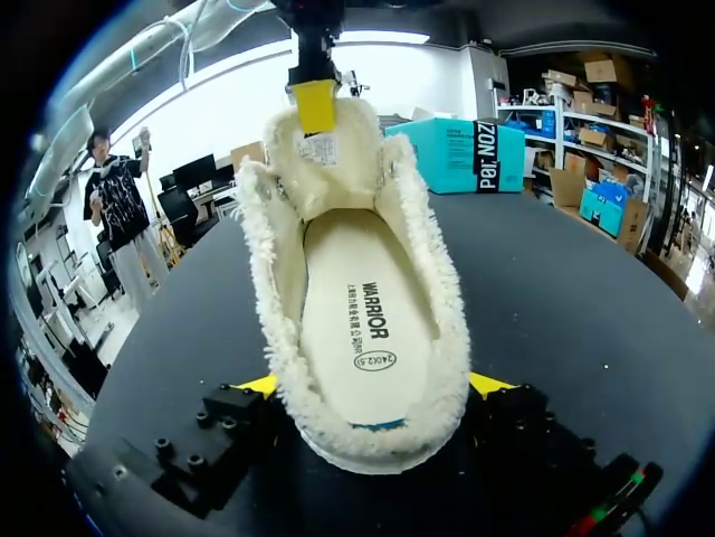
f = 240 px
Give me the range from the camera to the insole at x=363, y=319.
11.1 centimeters
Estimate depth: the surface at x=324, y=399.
7.0 centimeters
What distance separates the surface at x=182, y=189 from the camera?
166.5 centimeters
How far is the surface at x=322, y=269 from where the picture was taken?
14.5 centimeters
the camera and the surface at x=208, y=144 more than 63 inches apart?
yes
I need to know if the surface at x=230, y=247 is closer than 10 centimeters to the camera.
no
